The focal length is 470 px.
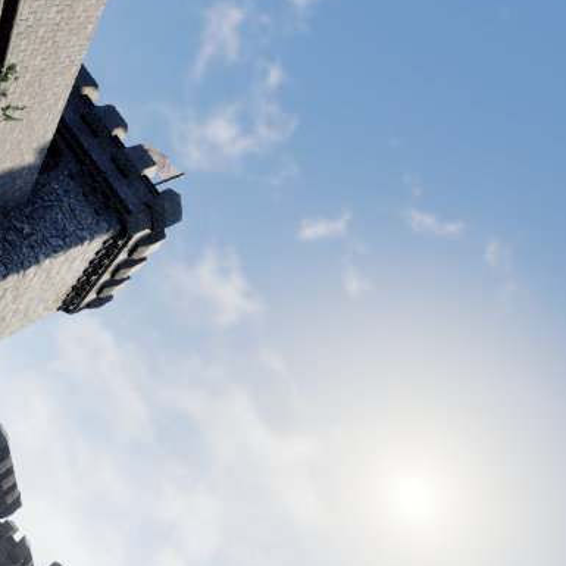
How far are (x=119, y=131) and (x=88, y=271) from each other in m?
7.36

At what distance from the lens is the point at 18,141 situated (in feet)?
45.7

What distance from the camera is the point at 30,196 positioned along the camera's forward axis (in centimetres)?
1827

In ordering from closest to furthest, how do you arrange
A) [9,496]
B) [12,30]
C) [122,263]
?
[12,30], [122,263], [9,496]

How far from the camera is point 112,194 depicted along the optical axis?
20.5 m

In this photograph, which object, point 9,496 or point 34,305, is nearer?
point 34,305

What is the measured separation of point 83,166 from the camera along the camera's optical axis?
793 inches

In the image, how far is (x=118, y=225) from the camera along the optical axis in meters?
20.6

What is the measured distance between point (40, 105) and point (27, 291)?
951 centimetres

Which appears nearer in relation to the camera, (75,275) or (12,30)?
(12,30)

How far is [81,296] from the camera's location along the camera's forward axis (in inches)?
1008

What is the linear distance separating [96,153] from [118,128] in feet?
6.23

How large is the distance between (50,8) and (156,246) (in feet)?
48.3

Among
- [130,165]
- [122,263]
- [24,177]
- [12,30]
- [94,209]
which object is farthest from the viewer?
[122,263]

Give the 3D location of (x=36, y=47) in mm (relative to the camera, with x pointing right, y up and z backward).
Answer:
(-6422, 6053, -11048)

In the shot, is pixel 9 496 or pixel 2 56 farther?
pixel 9 496

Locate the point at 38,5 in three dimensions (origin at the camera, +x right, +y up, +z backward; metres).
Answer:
(-5.76, 6.48, -10.00)

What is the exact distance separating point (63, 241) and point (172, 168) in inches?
399

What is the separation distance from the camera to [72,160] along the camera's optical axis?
800 inches

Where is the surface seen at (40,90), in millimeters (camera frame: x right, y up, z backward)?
(-7139, 5610, -12559)

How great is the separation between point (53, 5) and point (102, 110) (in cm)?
1174

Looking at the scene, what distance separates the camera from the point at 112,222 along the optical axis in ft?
66.8

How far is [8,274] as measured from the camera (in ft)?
54.2
